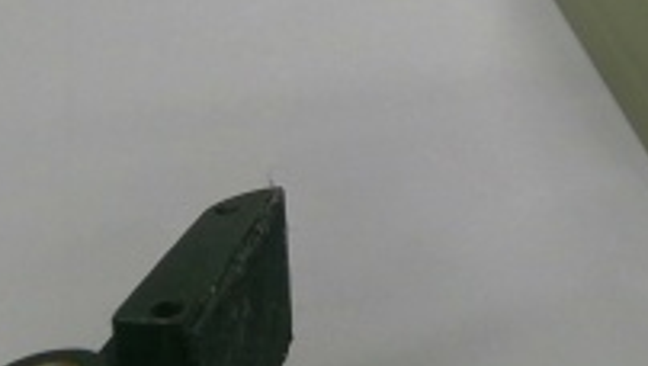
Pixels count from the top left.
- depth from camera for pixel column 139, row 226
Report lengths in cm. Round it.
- Estimated at 16 centimeters.
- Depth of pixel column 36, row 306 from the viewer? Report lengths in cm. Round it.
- It's about 15 centimeters away.
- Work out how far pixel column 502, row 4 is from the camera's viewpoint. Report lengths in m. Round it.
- About 0.19 meters from the camera.
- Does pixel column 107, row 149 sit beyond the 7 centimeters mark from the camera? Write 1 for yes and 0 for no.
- 1
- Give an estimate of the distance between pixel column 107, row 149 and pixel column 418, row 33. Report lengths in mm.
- roughly 84 millimeters
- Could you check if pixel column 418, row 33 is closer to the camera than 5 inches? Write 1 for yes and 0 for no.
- 0
